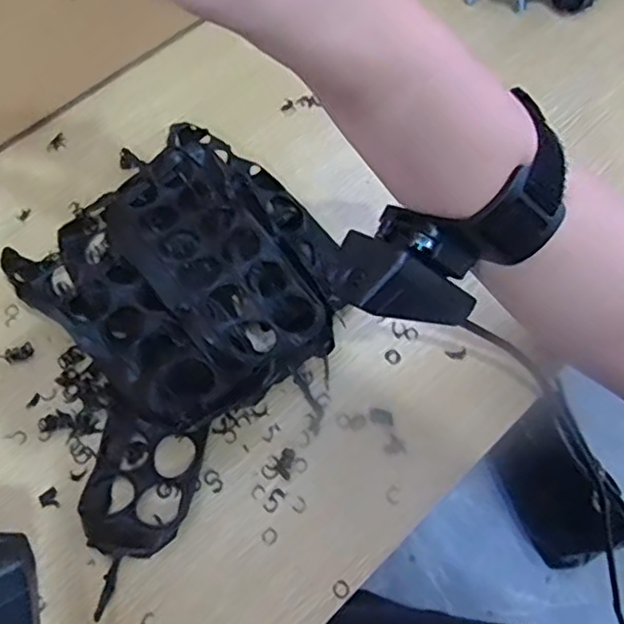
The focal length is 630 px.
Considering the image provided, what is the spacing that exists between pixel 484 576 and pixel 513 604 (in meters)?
0.058

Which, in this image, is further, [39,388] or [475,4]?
[475,4]

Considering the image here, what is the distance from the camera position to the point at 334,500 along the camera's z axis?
1.142 feet

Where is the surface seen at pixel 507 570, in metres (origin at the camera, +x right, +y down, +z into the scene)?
(0.319, 0.422, 1.008)

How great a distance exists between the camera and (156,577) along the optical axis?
1.080ft

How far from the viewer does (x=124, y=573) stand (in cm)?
33.0

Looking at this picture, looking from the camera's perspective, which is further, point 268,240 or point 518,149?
point 268,240

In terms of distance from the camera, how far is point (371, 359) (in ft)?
1.270

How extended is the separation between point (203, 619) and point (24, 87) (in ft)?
1.305

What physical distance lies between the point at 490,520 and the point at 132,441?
2.732 feet

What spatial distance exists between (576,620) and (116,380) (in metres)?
0.917

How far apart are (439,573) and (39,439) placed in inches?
32.06

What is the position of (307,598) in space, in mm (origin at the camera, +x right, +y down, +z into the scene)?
(-2, 150, 323)

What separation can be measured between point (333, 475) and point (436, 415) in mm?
71

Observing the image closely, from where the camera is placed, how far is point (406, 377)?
0.381m

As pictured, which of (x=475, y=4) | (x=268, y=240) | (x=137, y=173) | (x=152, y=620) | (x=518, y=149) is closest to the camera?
(x=518, y=149)

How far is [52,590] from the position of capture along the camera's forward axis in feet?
1.078

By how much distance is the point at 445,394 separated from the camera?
375 millimetres

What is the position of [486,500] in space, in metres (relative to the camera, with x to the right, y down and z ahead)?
(0.294, 0.318, 1.045)

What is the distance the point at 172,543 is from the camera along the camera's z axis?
0.336 metres

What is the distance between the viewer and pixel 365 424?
0.364 m

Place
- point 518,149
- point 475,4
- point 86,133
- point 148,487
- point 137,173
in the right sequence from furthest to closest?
point 475,4, point 86,133, point 137,173, point 148,487, point 518,149

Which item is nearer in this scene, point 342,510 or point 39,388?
point 342,510
